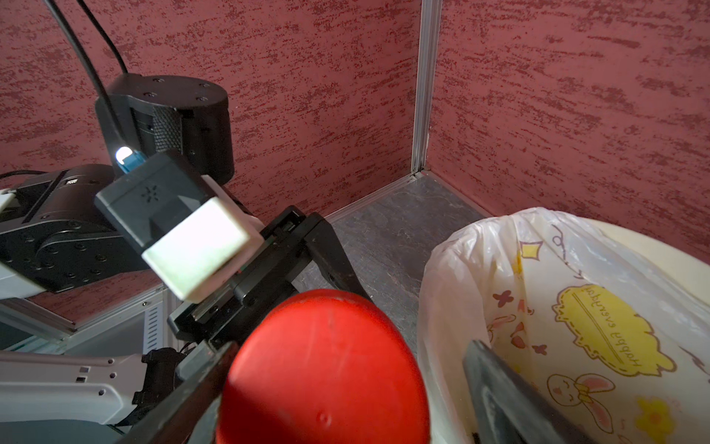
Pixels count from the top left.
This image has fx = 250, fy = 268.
<question>Which way should I jog the tool to line it up with the white bag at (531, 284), left or right?
(A) right (B) left</question>
<answer>(A)</answer>
<question>left/right distance from the fingertips to the red cap
No need to be exact.</question>
<answer>0.01 meters to the left</answer>
<question>How far must the jaws travel forward to reach the level of the white bag?
(A) 0.15 meters (B) 0.21 meters (C) 0.43 meters (D) 0.30 meters</question>
<answer>(A)</answer>
